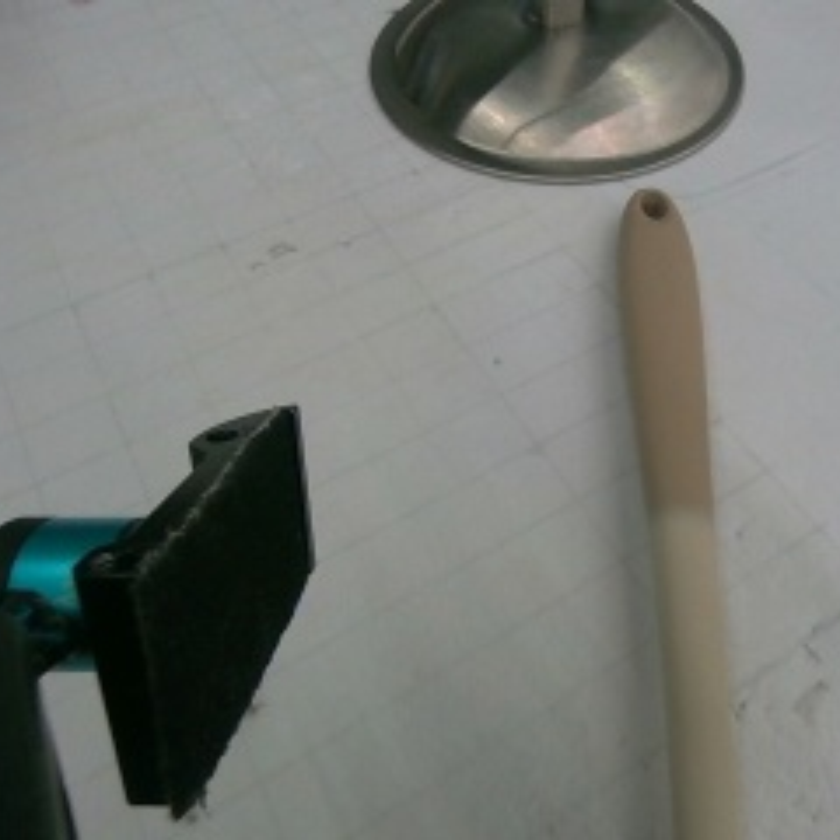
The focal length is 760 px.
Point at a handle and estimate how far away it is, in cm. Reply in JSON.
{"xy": [659, 278], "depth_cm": 22.6}
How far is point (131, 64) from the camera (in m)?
0.304
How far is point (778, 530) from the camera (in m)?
0.193
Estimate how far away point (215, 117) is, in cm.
28.4
